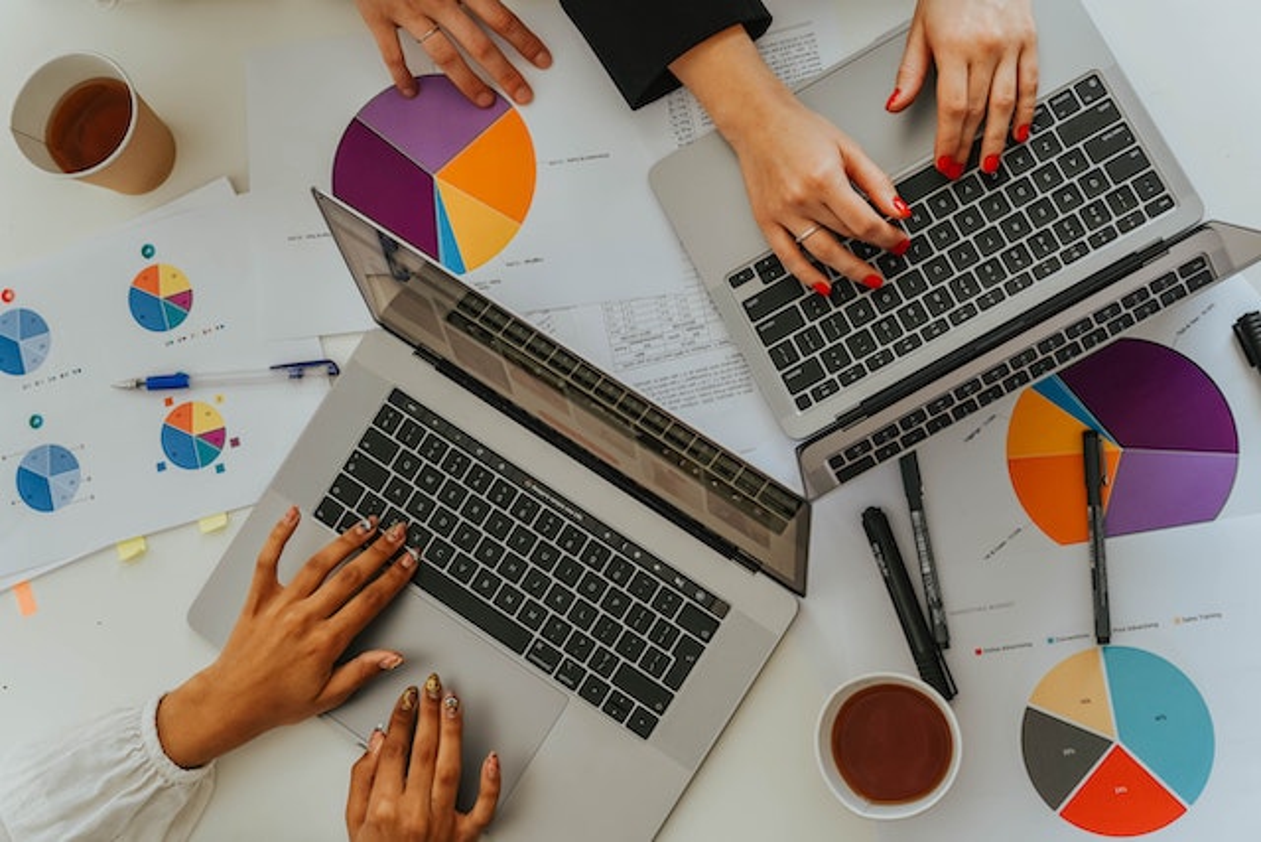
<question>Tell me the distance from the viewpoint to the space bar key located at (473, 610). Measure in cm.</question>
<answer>Roughly 105.3 centimetres.</answer>
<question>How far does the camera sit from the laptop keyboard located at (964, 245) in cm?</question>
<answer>Estimated at 101.6 centimetres.</answer>
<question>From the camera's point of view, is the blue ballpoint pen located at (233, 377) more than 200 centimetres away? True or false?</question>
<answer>False.</answer>
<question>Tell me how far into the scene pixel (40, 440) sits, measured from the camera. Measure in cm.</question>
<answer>I'd say 111.6 centimetres.</answer>
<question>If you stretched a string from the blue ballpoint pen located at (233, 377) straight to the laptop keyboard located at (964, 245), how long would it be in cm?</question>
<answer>I'd say 48.7 centimetres.</answer>
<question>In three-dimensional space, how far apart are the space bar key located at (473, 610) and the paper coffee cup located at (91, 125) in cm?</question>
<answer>About 41.0 centimetres apart.</answer>
